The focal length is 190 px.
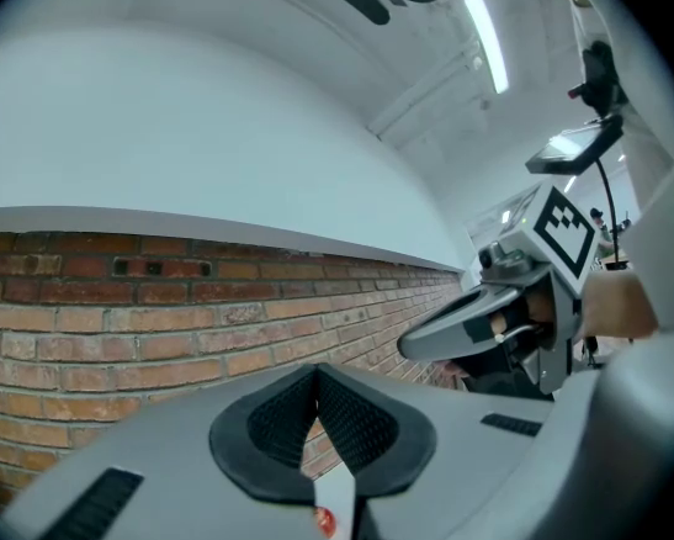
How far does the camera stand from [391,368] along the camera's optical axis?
718 mm

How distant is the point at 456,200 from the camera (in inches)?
104.25

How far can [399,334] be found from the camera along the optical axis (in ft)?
2.794

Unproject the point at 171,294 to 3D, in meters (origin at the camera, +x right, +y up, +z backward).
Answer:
(-0.345, -0.048, -0.302)

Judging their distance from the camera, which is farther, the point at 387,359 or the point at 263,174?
the point at 387,359

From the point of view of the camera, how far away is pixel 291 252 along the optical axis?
1.878 ft

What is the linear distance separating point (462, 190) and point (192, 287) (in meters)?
3.477

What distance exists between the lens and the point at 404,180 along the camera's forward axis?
1579mm

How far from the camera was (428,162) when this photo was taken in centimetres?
257.3

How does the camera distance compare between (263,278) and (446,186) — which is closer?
(263,278)

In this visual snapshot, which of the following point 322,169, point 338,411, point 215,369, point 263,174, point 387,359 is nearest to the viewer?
point 338,411

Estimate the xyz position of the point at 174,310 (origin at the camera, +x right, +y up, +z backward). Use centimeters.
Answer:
(-33.4, -8.1, -29.6)

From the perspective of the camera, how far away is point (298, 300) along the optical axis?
53.1 centimetres

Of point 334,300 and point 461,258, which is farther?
point 461,258

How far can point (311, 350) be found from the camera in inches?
19.50

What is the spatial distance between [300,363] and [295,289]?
211 millimetres

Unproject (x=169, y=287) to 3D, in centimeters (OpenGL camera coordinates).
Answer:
(-35.2, -3.4, -30.1)

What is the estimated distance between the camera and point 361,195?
774 millimetres

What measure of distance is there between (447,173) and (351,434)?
3.606 metres

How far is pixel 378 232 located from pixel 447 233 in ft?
6.778

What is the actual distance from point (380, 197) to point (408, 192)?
0.719 m

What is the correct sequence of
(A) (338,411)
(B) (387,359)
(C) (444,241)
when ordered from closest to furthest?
(A) (338,411) → (B) (387,359) → (C) (444,241)

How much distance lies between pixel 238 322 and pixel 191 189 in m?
0.304
